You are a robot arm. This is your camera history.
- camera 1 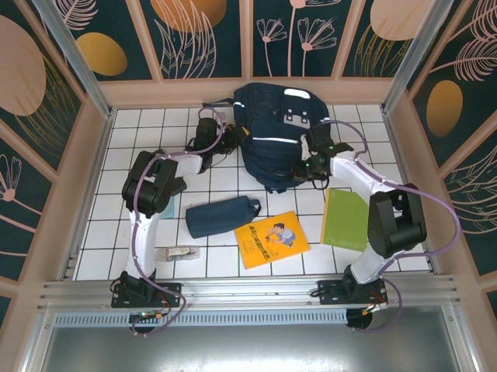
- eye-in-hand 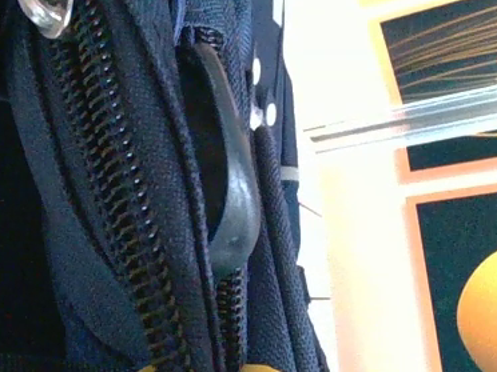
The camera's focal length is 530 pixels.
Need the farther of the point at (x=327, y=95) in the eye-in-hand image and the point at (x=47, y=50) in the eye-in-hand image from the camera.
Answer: The point at (x=327, y=95) in the eye-in-hand image.
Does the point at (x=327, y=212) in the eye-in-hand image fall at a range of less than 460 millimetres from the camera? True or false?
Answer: False.
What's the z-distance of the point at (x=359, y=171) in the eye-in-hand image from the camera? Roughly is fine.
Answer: 726 millimetres.
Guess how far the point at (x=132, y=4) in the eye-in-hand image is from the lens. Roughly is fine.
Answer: 75 millimetres.
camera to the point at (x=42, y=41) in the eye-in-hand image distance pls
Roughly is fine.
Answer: 81 millimetres.
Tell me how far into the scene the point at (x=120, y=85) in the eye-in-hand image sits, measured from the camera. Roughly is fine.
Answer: 72 millimetres.
